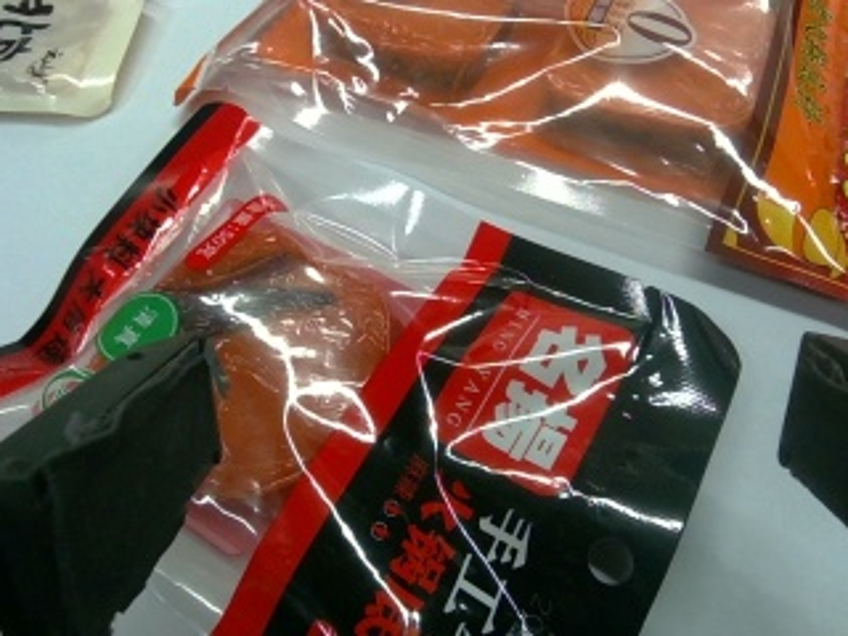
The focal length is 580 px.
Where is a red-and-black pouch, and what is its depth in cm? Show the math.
Pixel: (483, 515)
Endpoints: (346, 421), (668, 559)
Span in pixels = sqrt((668 - 346)**2 + (559 - 421)**2) = 350 px
Actual span ~ 6.5 cm
Distance from the camera = focal length * actual span / span in pixels = 580 * 6.5 / 350 = 10.8 cm
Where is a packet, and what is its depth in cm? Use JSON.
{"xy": [25, 56], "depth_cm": 19.3}
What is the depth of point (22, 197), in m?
0.179
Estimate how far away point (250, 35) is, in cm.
17.8
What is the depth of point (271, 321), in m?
0.123
